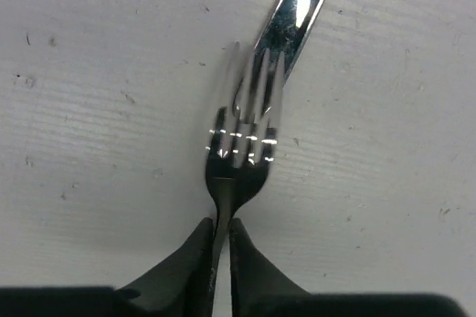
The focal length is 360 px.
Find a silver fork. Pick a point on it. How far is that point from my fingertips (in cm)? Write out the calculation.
Where the fingertips would meet: pixel (217, 244), depth ~ 14.8 cm
Silver fork: pixel (244, 132), depth ~ 12.8 cm
Ahead = object depth - fingertip depth = 12.8 - 14.8 = -2.0 cm
Right of the fingertips ~ 1.1 cm
Down from the fingertips ~ -4.3 cm
Straight-line distance = sqrt(ahead**2 + right**2 + down**2) = sqrt((-2.0)**2 + 1.1**2 + (-4.3)**2) = 4.9 cm
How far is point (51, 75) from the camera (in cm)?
12.2
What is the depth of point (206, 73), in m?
0.12
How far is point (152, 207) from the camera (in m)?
0.14
